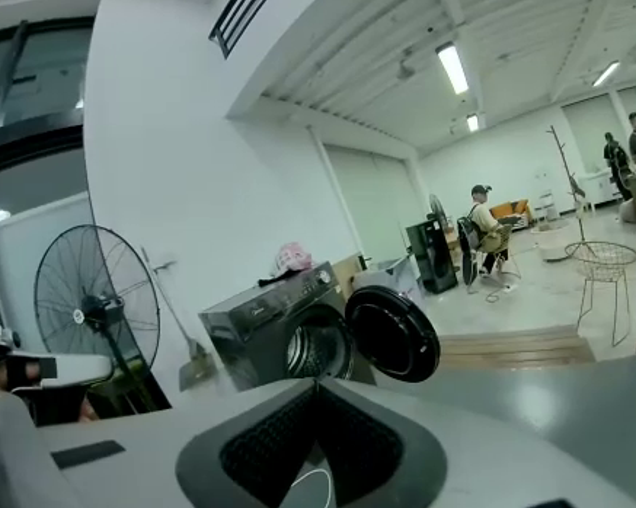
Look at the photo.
Prompt: How much distance separates the camera from the point at (373, 152)?
Options: 2.50 metres | 3.93 metres
Response: 3.93 metres

Prompt: what depth is the point at (448, 93) at
Options: 5.44 metres | 2.81 metres
Response: 2.81 metres

Prompt: Is the point at (168, 323) more in the foreground than the point at (271, 287)?
Options: No | Yes
Response: No

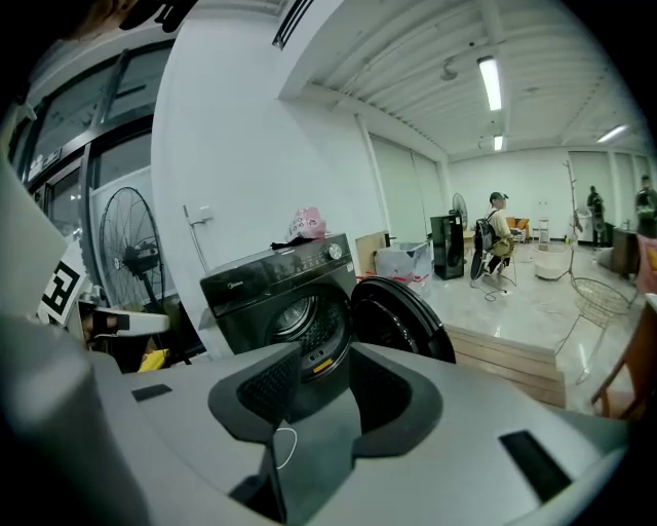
Prompt: How much distance separates the camera from the point at (326, 313)?
Options: 0.74 metres | 0.40 metres | 1.35 metres
Response: 0.74 metres

Prompt: what depth is the point at (428, 148) at
Options: 1.80 metres | 0.72 metres | 2.83 metres | 1.14 metres
Response: 2.83 metres

Prompt: Is the point at (403, 225) more in the foreground than the point at (302, 157)?
Options: Yes | No
Response: No

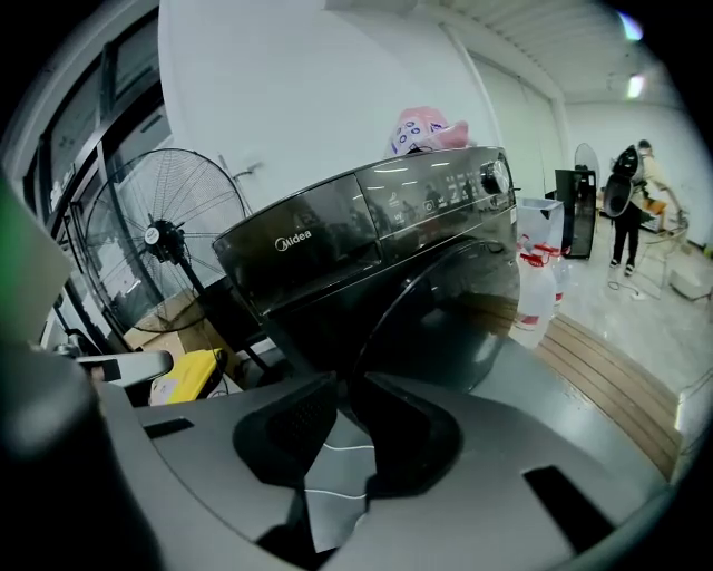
Prompt: How much distance separates the camera from the point at (300, 232)?
Options: 0.19 metres | 0.38 metres
Response: 0.19 metres

Prompt: what depth is the point at (286, 211) at
Options: 0.18 metres | 0.36 metres
Response: 0.18 metres

Prompt: Is the point at (372, 157) more in the foreground than the point at (296, 236)?
Options: Yes | No
Response: No

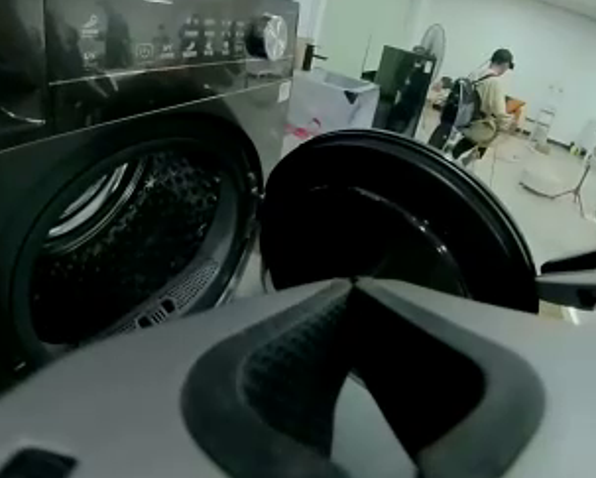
Prompt: How much distance separates the camera from the point at (416, 16)?
Options: 1.46 metres | 3.66 metres | 5.79 metres | 2.31 metres
Response: 3.66 metres

Prompt: what depth is the point at (417, 2) at
Options: 2.38 metres | 1.61 metres | 3.52 metres
Response: 3.52 metres

Prompt: Is the point at (545, 233) more in the foreground than the point at (107, 36)?
Options: No | Yes
Response: No

